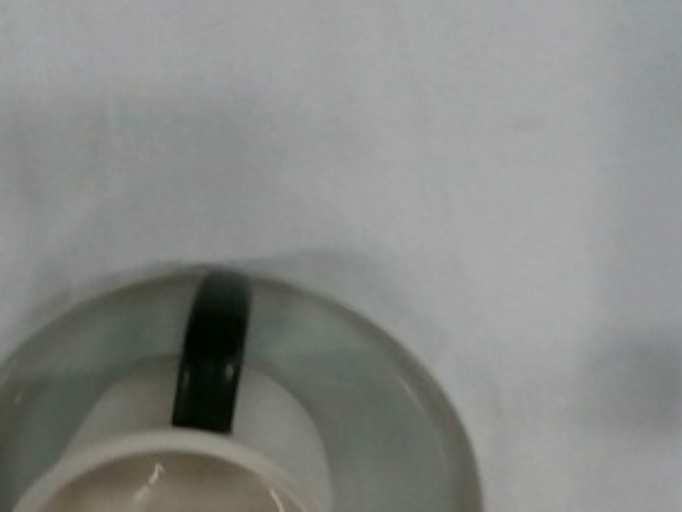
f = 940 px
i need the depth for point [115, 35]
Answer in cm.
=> Maybe 29.3 cm.
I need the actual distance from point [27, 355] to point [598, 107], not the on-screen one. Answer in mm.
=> Close to 201 mm.
